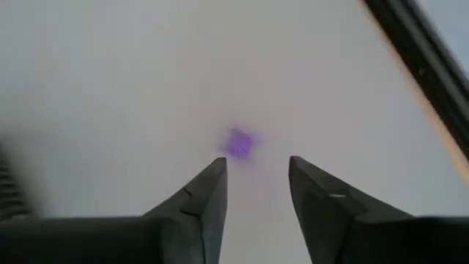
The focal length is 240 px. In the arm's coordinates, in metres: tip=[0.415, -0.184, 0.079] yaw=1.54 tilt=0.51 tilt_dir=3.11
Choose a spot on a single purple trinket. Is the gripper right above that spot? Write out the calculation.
Single purple trinket: at (238, 143)
Going straight down, the gripper lands at: (248, 169)
Offset right in the image ~ -0.008 m
Offset up in the image ~ 0.020 m
Image right, in the arm's axes = (cos(yaw), sin(yaw)) = (cos(1.54), sin(1.54)) = (0.031, 1.000)
Image up, in the arm's axes = (-sin(yaw), cos(yaw)) = (-1.000, 0.031)
Move = offset right * image right + offset up * image up = -0.008 * (0.031, 1.000) + 0.020 * (-1.000, 0.031) = (-0.020, -0.007) m
Goal = tip + move = (0.415, -0.184) + (-0.020, -0.007) = (0.395, -0.191) m
Distance to move = sqrt((-0.020)**2 + (-0.007)**2) = 0.021 m
Lined up (within 0.02 m)? 0.021 >= 0.02, so no
